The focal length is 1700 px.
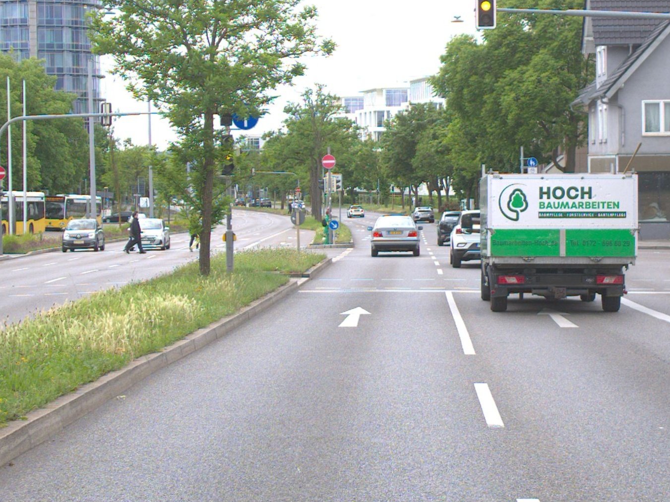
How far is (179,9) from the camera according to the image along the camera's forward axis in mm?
29335

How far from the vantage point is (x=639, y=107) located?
71.3 m

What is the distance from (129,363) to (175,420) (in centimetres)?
243

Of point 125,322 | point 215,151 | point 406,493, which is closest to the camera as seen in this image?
point 406,493

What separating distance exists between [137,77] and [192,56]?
41.0 inches

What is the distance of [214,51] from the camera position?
29.9 metres

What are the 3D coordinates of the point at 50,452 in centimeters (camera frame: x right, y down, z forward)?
(-180, 127, 1077)

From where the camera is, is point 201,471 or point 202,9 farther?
point 202,9

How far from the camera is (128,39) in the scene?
30.6m

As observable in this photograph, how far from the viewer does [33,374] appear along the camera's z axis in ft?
42.5

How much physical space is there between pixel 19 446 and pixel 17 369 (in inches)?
114

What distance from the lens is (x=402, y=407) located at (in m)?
13.4

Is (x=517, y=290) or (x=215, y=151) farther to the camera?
(x=215, y=151)

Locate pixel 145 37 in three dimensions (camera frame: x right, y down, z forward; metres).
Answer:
(-3.41, -3.81, 30.49)

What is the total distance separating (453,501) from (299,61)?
976 inches

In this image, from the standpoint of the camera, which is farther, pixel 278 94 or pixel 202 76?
pixel 278 94

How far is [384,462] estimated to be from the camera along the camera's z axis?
1052 centimetres

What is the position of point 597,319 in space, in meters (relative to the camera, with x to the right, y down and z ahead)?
(3.78, 0.98, 24.48)

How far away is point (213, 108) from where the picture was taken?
29223mm

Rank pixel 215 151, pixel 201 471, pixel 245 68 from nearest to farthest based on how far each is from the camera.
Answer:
pixel 201 471 → pixel 245 68 → pixel 215 151

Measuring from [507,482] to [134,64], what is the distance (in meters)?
20.9

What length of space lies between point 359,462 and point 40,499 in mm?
2289

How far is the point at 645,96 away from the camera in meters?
71.3
